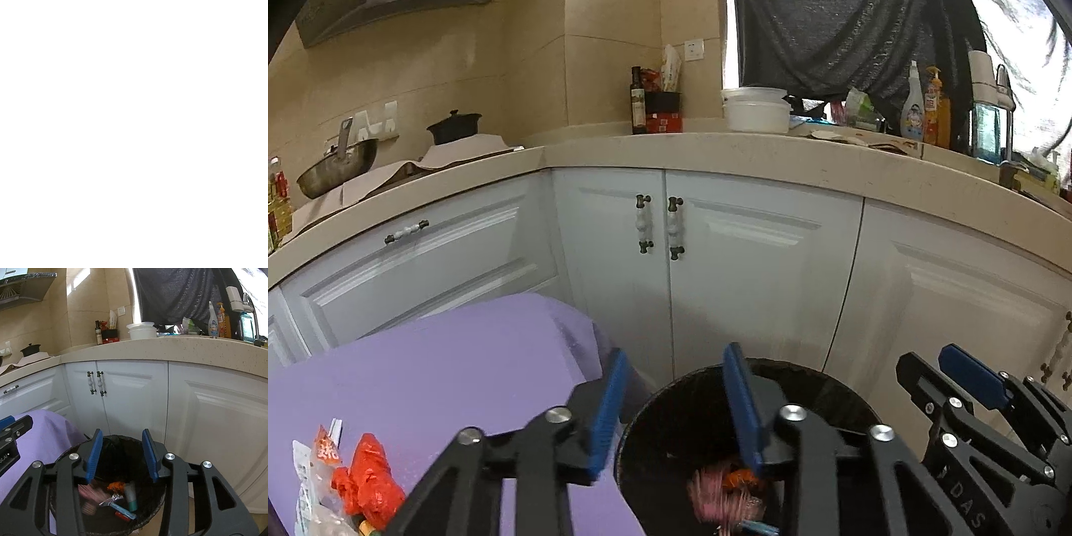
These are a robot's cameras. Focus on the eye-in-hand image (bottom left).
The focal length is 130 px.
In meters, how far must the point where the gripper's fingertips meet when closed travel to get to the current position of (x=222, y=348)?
0.260

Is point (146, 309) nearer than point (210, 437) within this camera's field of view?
No

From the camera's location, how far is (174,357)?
29.3cm

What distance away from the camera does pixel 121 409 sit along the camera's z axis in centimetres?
55.1

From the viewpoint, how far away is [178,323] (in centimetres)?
71.9

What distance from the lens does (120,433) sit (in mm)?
635

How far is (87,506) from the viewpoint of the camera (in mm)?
255

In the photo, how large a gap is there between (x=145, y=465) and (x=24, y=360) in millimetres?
957

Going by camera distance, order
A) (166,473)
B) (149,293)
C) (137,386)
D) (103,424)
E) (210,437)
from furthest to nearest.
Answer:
(149,293) > (103,424) > (137,386) > (210,437) > (166,473)

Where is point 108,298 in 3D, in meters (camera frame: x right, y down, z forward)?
(-0.224, -1.016, 0.924)

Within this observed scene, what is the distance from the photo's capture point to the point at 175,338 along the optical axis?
266mm

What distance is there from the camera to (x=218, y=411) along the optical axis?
28.3 centimetres

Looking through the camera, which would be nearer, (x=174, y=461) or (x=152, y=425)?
(x=174, y=461)

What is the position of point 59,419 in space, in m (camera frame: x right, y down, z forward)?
(-0.278, 0.066, 0.416)

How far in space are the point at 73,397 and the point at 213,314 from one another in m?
1.135

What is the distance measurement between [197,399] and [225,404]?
0.265 feet

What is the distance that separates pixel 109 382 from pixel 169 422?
29.8 cm

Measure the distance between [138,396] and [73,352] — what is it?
446mm

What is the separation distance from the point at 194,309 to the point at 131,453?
0.951 m

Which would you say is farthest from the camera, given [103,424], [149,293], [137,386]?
[149,293]

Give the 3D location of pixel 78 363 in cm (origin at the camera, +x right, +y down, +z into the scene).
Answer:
(-30.6, -21.6, 63.2)

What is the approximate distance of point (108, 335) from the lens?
941 mm

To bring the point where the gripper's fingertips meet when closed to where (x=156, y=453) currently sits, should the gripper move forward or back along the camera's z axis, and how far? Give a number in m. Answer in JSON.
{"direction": "back", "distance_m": 0.042}

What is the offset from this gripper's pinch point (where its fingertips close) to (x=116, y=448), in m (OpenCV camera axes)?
(-0.039, 0.099, 0.215)

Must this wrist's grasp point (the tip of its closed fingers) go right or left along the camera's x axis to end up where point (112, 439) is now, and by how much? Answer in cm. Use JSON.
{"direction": "left", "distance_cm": 4.7}

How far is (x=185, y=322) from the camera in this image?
0.661 metres

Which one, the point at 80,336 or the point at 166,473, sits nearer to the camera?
the point at 166,473
